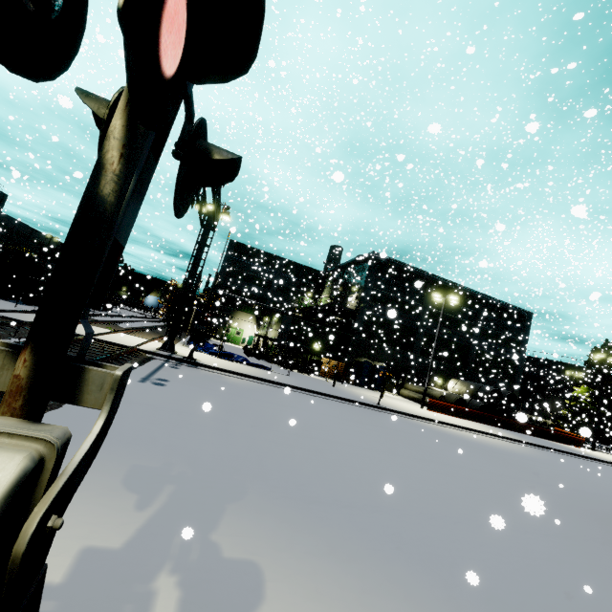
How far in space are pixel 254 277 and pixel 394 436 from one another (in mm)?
37572

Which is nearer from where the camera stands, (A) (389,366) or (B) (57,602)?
(B) (57,602)

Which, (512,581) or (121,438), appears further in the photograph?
(121,438)

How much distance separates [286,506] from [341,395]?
1506 centimetres

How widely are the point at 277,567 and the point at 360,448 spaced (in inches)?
262

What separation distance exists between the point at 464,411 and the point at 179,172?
1192 inches

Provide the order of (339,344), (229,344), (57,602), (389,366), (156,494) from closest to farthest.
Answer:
(57,602), (156,494), (389,366), (339,344), (229,344)

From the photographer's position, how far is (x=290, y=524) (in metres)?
4.61

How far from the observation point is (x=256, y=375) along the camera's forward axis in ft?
59.2

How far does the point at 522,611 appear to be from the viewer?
4105 mm

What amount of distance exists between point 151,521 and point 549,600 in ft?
19.1

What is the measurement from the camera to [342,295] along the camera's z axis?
40.6 m

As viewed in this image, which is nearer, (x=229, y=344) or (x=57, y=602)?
(x=57, y=602)

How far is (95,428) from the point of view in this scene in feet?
5.15

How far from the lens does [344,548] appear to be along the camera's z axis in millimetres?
4414

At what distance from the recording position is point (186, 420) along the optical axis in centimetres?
793

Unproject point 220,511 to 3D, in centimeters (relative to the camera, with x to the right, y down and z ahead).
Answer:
(-125, 300, 447)

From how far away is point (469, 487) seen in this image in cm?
890

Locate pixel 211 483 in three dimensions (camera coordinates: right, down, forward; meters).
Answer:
(-1.58, 2.98, 5.15)

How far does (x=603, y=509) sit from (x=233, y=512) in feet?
44.5

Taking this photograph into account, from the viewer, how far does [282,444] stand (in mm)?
8117

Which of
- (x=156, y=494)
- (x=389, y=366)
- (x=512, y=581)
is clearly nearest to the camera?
(x=156, y=494)

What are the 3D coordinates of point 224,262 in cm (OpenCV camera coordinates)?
(-1227, -653, 4594)
